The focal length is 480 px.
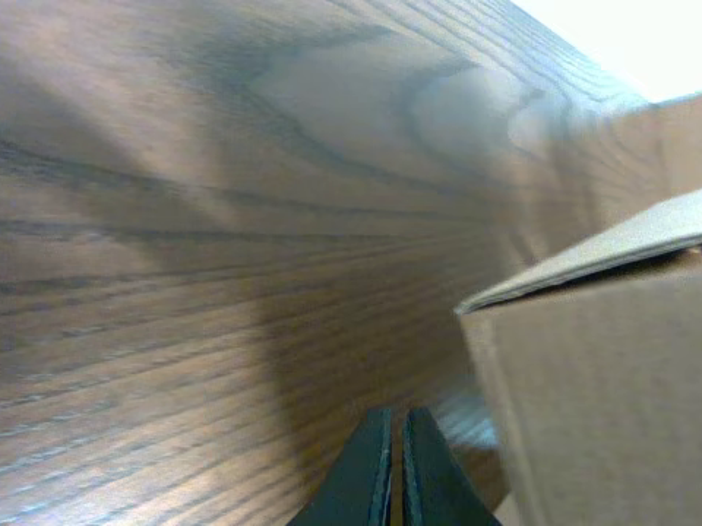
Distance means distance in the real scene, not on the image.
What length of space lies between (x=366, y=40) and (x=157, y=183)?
0.409ft

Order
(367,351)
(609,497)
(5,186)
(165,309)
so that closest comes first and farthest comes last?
(609,497)
(5,186)
(165,309)
(367,351)

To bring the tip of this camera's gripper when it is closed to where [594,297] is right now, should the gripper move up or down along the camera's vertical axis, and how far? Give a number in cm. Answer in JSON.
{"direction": "up", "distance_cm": 2.9}

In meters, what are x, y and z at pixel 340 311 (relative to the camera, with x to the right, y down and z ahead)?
(-0.004, 0.018, 0.179)

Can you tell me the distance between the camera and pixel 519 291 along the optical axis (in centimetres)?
7.6

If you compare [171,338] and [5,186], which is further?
[171,338]

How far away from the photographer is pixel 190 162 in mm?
143

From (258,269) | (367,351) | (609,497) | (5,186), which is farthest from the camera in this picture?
(367,351)

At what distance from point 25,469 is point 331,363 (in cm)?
9.1

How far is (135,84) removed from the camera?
134 millimetres

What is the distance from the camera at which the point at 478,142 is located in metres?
0.28

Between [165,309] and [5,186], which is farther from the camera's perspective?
[165,309]

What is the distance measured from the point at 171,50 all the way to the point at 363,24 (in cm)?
10.0

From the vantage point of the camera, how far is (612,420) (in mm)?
68

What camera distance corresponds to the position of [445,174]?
24.7 cm

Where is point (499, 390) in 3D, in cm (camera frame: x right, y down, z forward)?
(2.6, 2.2, 8.0)

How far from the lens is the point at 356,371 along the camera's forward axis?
7.16 inches

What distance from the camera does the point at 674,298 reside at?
5.9cm

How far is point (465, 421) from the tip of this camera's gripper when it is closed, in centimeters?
15.3

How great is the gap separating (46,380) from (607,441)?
0.12 metres

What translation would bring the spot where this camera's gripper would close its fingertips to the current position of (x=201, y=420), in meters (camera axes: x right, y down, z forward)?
(-0.049, 0.010, 0.041)

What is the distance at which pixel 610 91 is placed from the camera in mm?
562

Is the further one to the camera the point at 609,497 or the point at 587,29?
the point at 587,29

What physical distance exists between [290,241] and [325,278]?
0.02 metres

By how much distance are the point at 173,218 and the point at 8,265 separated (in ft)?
0.13

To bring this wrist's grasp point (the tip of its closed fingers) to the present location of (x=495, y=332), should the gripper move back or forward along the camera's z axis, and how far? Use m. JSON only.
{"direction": "back", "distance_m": 0.017}

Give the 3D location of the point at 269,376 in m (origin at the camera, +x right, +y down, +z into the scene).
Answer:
(-0.025, 0.036, 0.154)
